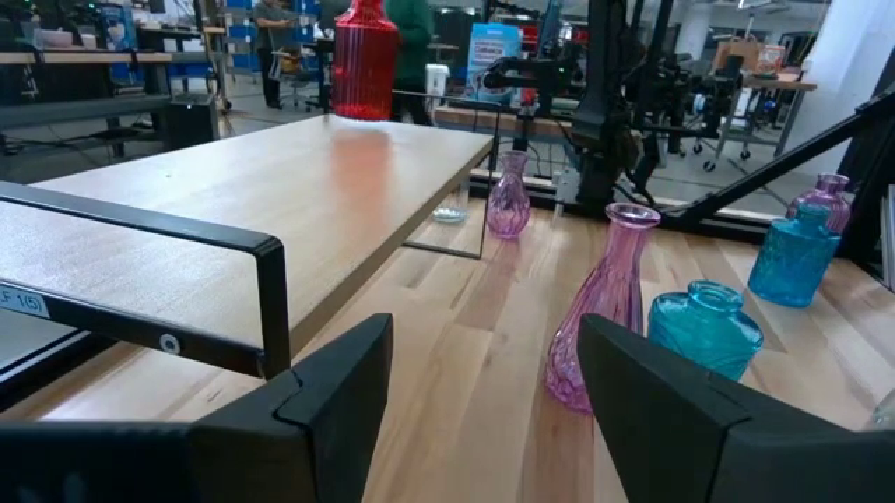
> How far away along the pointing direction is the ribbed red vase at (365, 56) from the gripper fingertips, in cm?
approximately 36 centimetres
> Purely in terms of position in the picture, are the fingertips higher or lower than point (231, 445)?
higher
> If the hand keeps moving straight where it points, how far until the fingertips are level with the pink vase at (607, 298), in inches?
approximately 7 inches
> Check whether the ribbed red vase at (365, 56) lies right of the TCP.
nope
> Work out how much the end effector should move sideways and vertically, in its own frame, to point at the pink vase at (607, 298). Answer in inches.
right by 4 inches / down by 3 inches
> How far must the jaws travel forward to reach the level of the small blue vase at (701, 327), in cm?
approximately 16 centimetres
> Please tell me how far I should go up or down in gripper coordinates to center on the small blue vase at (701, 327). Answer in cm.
down by 9 centimetres
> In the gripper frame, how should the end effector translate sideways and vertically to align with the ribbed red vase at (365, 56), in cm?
left by 9 centimetres / up by 9 centimetres
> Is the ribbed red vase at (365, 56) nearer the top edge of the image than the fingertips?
yep
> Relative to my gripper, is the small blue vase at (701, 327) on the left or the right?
right
